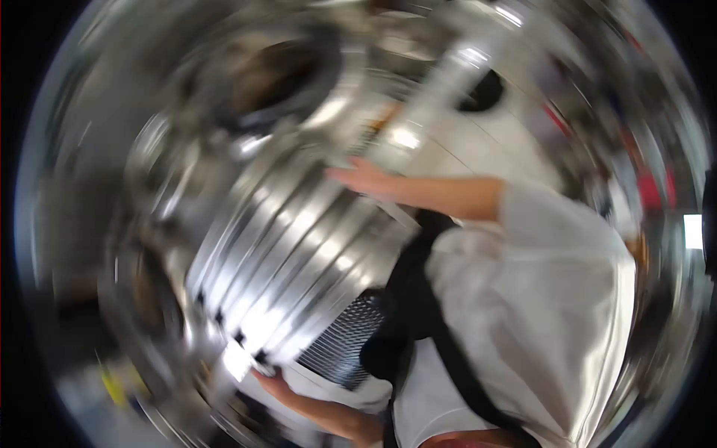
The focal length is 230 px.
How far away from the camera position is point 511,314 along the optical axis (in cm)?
12.6

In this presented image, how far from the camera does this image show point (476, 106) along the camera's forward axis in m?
1.300

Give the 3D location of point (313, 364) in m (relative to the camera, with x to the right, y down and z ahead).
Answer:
(-0.394, 1.015, 1.377)

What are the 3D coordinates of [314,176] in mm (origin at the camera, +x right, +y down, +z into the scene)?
(-120, -97, 493)

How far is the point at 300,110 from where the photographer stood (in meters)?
0.537

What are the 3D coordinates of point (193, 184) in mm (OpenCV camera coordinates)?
(-548, -114, 564)

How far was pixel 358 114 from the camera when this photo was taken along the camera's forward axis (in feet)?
1.899

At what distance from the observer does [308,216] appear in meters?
0.493

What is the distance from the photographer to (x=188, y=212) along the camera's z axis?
601 mm

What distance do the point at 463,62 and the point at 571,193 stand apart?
1.153 meters

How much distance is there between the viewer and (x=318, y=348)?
1362 millimetres

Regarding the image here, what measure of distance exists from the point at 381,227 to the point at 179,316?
730 millimetres

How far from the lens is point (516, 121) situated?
3.967 ft

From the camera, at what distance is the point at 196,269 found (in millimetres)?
525
